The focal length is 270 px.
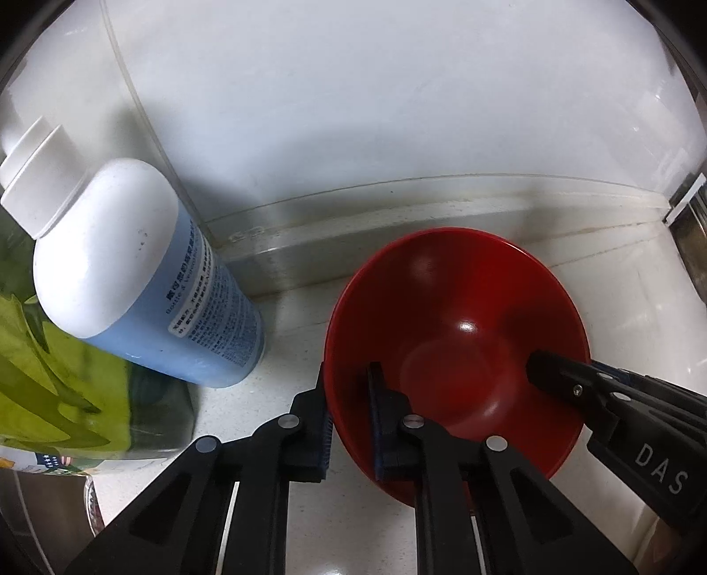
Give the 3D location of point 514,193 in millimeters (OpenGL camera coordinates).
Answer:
(98, 64, -132)

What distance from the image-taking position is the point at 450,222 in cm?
13.4

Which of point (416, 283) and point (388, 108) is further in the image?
point (416, 283)

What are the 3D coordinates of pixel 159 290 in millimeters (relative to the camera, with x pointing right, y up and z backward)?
(-53, 3, -62)

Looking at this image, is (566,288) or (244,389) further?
(566,288)

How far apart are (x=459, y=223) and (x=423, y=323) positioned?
59mm

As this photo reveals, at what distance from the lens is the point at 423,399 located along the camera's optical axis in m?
0.12

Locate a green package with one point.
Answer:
(57, 380)

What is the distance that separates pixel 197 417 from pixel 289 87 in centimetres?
15.4

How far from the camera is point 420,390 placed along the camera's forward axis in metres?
0.12

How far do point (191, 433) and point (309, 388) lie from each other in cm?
7.2

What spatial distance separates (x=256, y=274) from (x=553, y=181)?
194 millimetres

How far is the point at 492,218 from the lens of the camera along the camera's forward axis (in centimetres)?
13.8

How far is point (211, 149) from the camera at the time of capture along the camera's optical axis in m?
0.08

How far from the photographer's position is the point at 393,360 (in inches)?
4.82

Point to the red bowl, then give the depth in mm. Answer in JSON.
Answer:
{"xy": [455, 335], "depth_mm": 130}

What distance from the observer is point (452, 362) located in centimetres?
12.6

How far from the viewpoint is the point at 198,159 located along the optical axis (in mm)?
80
